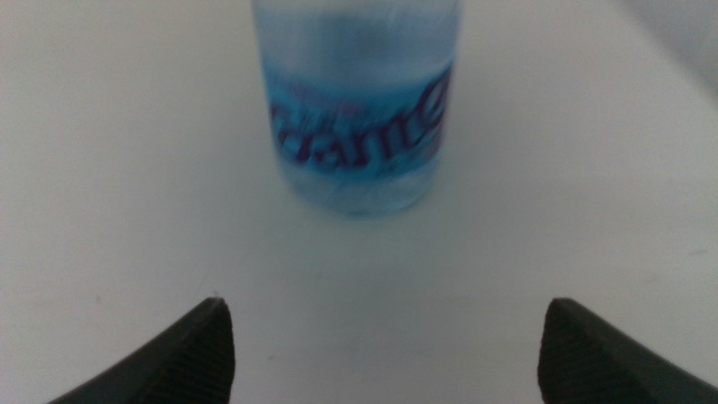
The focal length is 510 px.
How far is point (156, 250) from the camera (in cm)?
18.0
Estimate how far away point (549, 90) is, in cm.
27.0
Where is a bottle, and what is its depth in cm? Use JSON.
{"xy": [340, 122], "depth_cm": 15.7}
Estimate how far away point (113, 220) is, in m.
0.19
